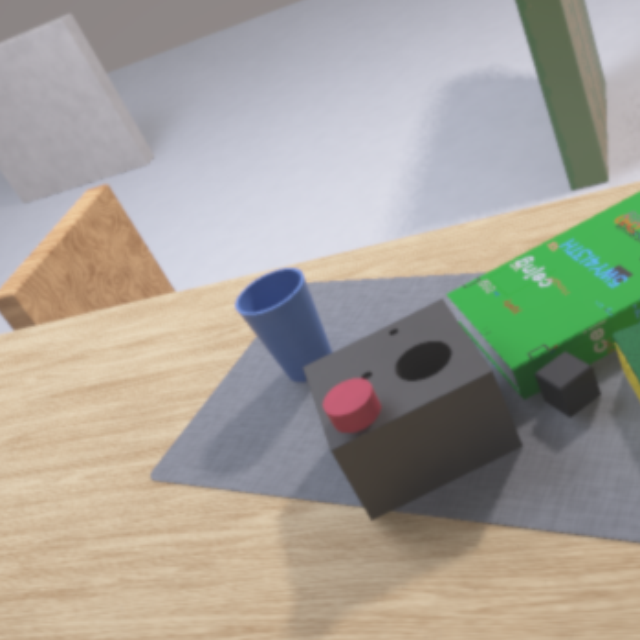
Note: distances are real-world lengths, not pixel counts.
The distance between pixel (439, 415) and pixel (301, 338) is 20.2 cm.
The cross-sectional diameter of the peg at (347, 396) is 3.5 cm.
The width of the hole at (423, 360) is 4.2 cm.
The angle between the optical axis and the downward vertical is 60 degrees.
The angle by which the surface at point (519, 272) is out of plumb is 90 degrees.
